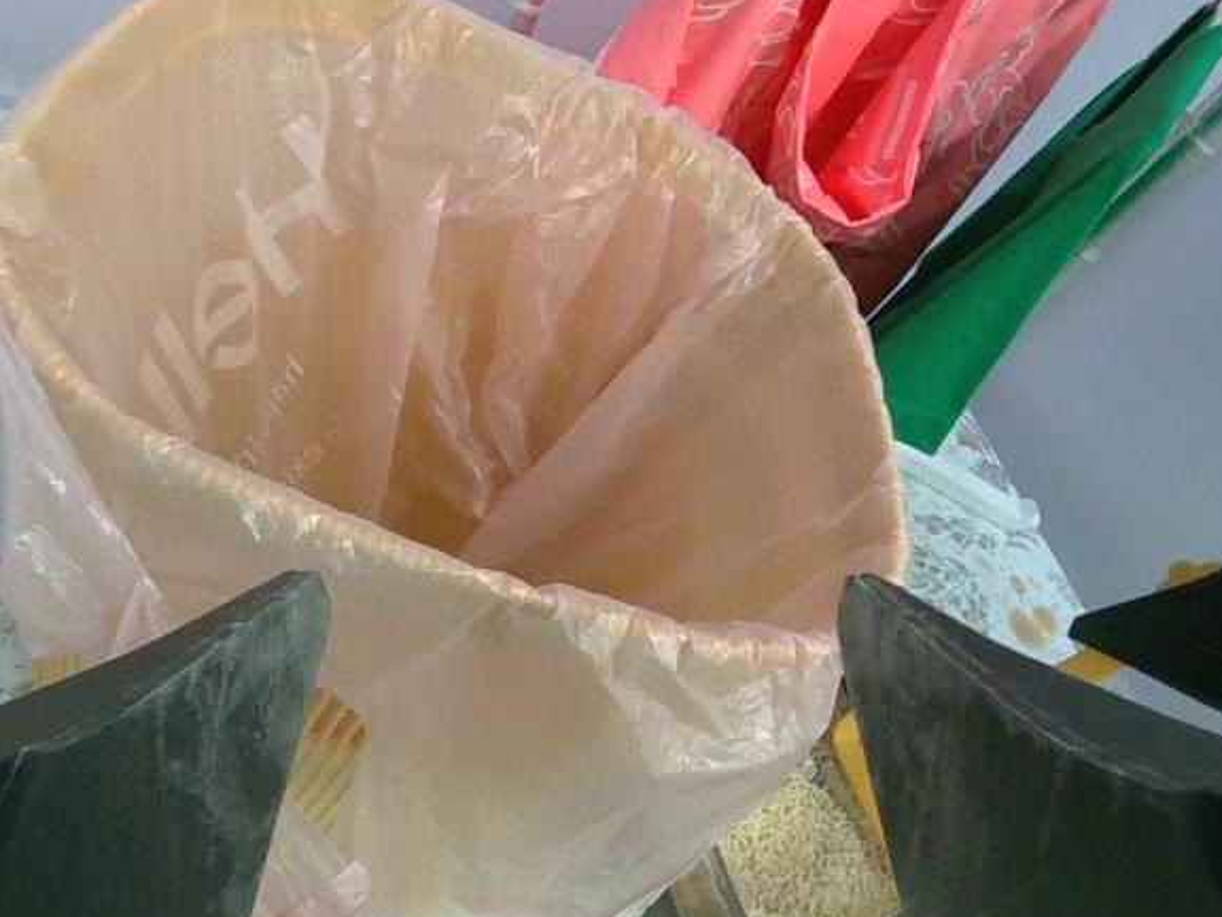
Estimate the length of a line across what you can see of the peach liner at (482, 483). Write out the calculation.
Physical span ≈ 23.3 cm
Opposite edges: (19, 107), (810, 749)
Span in the image = sqrt((810 - 19)^2 + (749 - 107)^2) = 1019 px
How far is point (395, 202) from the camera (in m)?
0.345
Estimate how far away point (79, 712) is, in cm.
8.7
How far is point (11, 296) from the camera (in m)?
0.170
